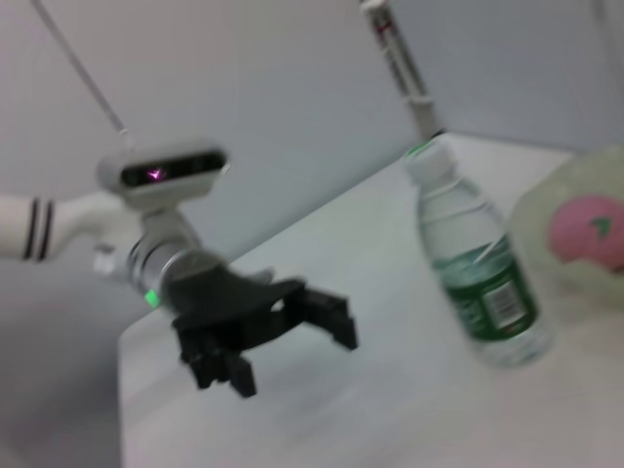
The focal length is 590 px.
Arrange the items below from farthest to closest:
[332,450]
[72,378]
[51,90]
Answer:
[72,378]
[51,90]
[332,450]

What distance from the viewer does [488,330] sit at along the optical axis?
16.85 inches

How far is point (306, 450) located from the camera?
1.542ft

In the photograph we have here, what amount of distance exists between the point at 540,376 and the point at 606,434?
2.69 inches

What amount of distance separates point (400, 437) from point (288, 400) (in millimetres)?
134

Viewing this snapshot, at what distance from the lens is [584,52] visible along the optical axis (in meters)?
0.585

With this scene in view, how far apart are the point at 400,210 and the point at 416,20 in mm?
271

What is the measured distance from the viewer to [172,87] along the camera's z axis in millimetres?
808

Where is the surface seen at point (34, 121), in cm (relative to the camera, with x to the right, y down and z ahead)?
(-36.4, -14.6, 76.4)

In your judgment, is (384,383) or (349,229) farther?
(349,229)

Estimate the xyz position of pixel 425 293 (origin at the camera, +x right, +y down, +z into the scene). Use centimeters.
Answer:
(10.5, 5.7, 58.0)

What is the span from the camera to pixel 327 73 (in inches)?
34.54

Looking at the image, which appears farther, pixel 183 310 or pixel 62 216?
pixel 62 216

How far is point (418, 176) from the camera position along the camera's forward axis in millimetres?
393

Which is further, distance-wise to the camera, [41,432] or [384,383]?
[41,432]

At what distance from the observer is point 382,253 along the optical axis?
69.6cm

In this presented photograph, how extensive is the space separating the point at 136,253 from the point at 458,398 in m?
0.276

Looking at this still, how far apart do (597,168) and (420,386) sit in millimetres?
267

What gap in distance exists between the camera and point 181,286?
44.7 centimetres

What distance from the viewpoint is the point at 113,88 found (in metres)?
0.785

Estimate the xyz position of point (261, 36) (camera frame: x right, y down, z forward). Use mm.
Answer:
(-79, -278, 830)

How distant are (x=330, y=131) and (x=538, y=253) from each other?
0.491 meters

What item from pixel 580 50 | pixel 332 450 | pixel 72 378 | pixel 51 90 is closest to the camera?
pixel 332 450
